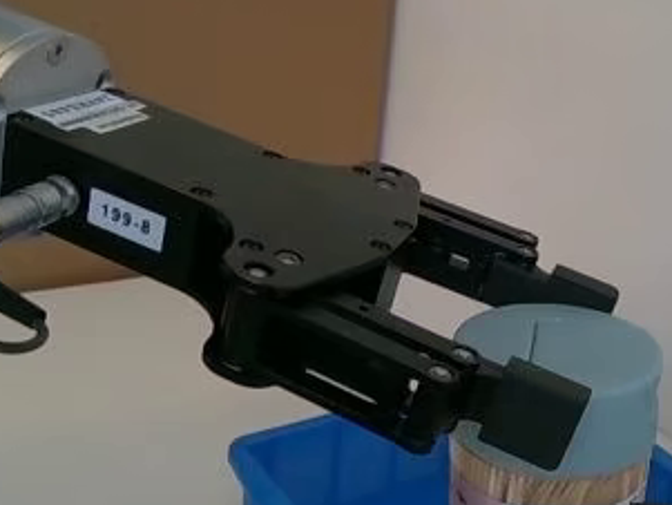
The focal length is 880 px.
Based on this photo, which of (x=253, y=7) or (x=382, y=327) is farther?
(x=253, y=7)

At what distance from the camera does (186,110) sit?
83.1 cm

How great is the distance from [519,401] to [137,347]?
58.5 centimetres

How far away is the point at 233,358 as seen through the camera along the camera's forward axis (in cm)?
18.3

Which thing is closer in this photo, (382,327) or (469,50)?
(382,327)

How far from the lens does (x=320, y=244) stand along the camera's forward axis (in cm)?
19.4

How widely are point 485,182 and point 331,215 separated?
2.052 ft

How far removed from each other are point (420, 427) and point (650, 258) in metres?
0.539

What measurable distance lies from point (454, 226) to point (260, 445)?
303 mm

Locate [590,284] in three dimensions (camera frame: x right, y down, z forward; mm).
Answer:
(67, 9, 227)

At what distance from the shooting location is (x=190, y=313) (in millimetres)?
780

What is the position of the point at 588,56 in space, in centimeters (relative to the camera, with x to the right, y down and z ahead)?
(20.2, -15.6, 68.7)

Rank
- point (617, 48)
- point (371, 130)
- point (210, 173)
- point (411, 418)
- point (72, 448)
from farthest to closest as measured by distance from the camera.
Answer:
1. point (371, 130)
2. point (617, 48)
3. point (72, 448)
4. point (210, 173)
5. point (411, 418)

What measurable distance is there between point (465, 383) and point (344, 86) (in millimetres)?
754

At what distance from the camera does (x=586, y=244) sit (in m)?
0.717

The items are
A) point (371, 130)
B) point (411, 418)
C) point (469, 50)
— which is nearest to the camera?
point (411, 418)

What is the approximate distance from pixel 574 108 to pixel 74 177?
0.567m

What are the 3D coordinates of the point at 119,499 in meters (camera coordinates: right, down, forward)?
(-0.133, 0.154, 0.559)

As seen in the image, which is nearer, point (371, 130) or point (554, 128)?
point (554, 128)

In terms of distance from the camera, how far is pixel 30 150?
21.3 centimetres

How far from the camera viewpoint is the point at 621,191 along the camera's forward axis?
67.6 cm

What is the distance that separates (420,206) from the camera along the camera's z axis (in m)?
0.241

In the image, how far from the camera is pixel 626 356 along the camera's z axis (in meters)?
0.193
